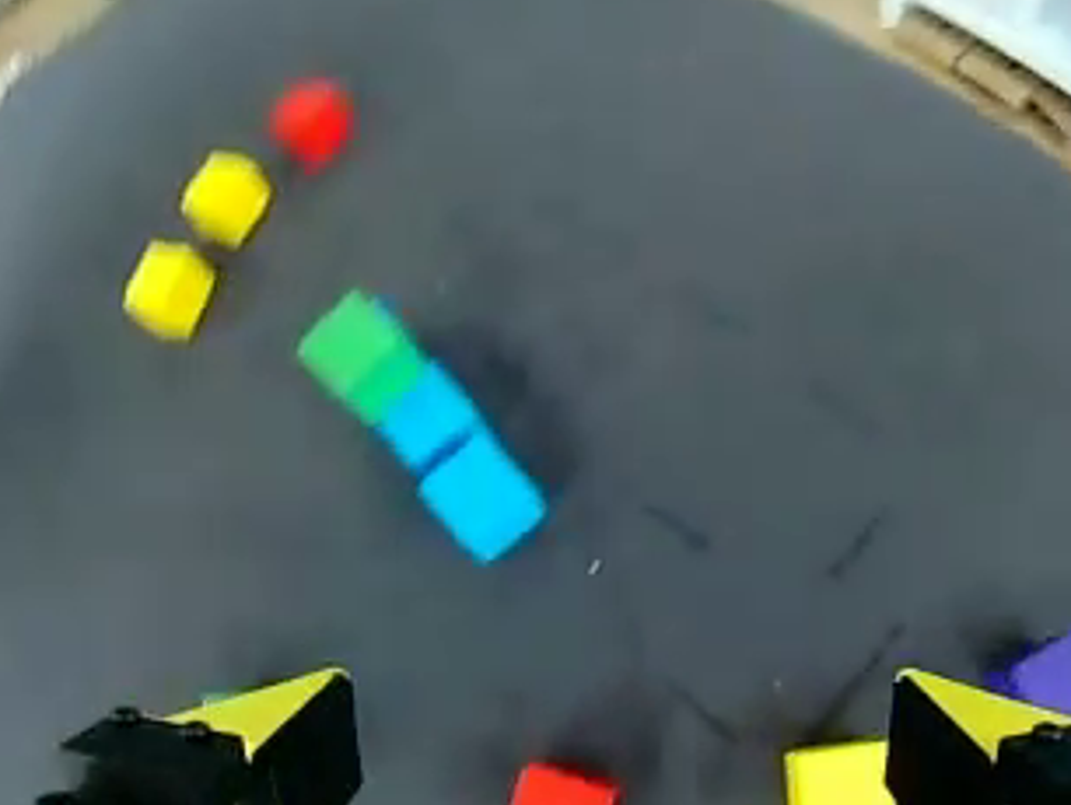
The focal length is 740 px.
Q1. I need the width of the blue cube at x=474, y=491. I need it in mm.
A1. 37

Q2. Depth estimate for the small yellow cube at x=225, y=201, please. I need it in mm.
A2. 325

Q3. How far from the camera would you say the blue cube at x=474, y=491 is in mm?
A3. 254

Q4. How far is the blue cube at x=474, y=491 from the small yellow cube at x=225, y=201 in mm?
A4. 221

